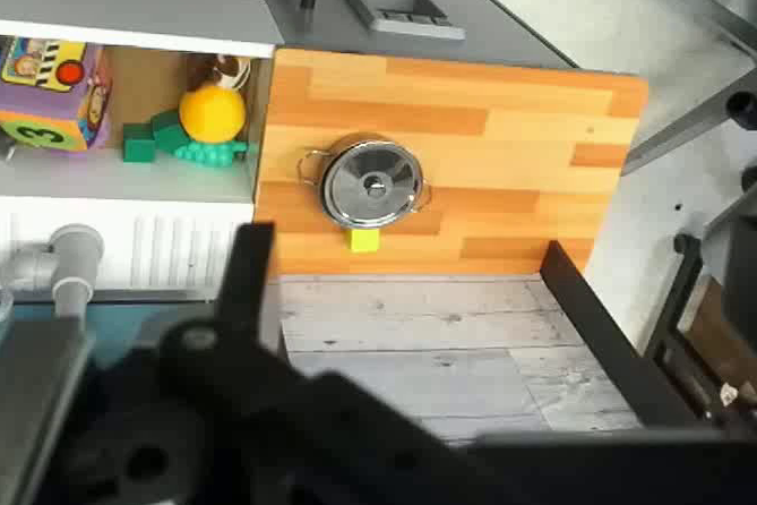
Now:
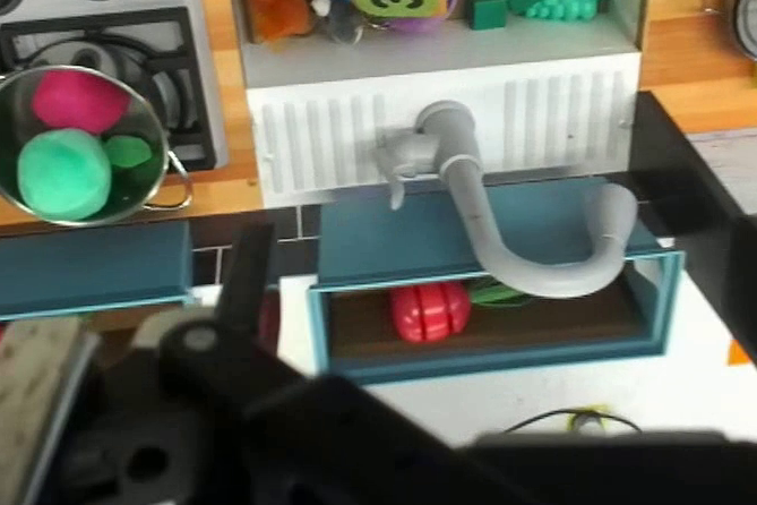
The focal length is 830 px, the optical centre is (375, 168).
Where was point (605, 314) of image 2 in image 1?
hidden
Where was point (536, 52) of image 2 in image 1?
[168, 191]
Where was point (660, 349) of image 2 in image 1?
hidden
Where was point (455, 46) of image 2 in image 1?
[103, 174]
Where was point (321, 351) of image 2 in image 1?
out of view
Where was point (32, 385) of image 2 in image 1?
on the gripper
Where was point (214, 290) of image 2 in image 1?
out of view
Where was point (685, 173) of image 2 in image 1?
hidden
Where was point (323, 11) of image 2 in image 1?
out of view
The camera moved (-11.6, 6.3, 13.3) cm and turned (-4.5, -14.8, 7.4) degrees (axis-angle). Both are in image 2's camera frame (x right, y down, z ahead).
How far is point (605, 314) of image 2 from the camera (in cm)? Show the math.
Match in image 1: hidden, so can't triangulate
Depth by eye ≈ 61.8 cm
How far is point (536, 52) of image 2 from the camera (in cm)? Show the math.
Match in image 1: (168, 191)
Lens distortion: small
Corrected for the turn = (168, 191) rotated by (4.5, 14.8, -7.4) degrees = (386, 138)
Shift in x = 386 - 536 = -150 px
Pixels from centre = 386 - 375 = 11 px
Depth = (focal length * move right - pixels from centre * move ahead) / shift = (830 * (-11.6) - 11 * 13.3) / (-150) = (-9628 - 146.3) / (-150) = -9774.3 / (-150) = 65.2 cm
